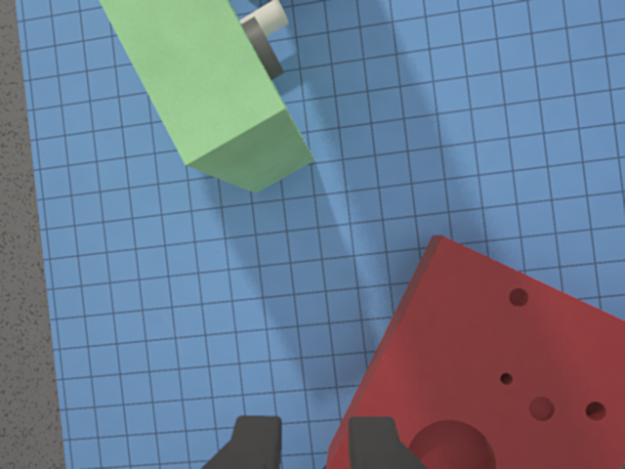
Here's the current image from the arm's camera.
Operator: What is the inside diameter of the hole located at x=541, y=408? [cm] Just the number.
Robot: 1.2
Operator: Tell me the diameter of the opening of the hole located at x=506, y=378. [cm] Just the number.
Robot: 0.6
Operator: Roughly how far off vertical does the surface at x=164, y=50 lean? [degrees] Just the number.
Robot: 90
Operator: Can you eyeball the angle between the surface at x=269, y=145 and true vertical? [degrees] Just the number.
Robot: 0
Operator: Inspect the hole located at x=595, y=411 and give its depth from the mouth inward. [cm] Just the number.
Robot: 1.1
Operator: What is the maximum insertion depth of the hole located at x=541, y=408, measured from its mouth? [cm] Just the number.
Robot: 0.4
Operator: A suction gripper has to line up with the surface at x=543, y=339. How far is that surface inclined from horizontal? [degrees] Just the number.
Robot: 0
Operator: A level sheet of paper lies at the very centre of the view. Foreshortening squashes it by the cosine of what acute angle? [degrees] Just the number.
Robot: 6
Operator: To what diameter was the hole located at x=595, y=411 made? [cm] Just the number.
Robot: 1.0
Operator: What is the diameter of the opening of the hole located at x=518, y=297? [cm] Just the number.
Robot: 0.9
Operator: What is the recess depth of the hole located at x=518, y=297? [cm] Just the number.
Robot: 0.6
